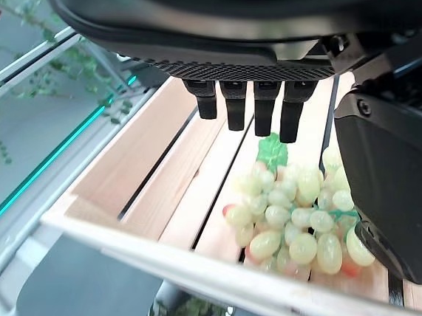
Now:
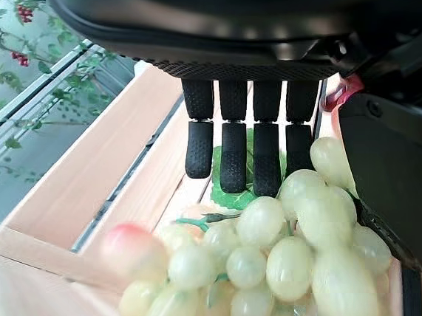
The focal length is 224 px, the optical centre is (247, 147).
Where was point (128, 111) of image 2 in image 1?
[190, 111]
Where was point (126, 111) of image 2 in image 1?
[187, 112]
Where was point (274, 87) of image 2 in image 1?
on the gripper
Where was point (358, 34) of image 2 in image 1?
on the gripper
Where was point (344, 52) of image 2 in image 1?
on the gripper
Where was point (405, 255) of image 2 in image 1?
on the gripper
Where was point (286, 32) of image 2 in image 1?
on the gripper
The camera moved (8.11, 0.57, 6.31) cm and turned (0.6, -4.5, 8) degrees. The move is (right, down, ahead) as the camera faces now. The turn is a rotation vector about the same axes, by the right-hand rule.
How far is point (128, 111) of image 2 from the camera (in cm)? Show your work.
In image 1: (190, 111)
Lens distortion: small
Corrected for the turn = (190, 111) rotated by (-0.6, 4.5, -8) degrees = (204, 121)
Disparity in x = 204 - 128 = 76 px
Pixels from centre = 204 - 247 = -43 px
Depth = (focal length * move right - pixels from centre * move ahead) / disparity = (224 * 8.11 - (-43) * 6.31) / 76 = (1816.64 - (-271.33)) / 76 = 2087.97 / 76 = 27.5 cm
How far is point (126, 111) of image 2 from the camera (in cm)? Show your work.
In image 1: (187, 112)
Lens distortion: small
Corrected for the turn = (187, 112) rotated by (-0.6, 4.5, -8) degrees = (202, 122)
Disparity in x = 202 - 126 = 76 px
Pixels from centre = 202 - 247 = -45 px
Depth = (focal length * move right - pixels from centre * move ahead) / disparity = (224 * 8.11 - (-45) * 6.31) / 76 = (1816.64 - (-283.95)) / 76 = 2100.59 / 76 = 27.6 cm
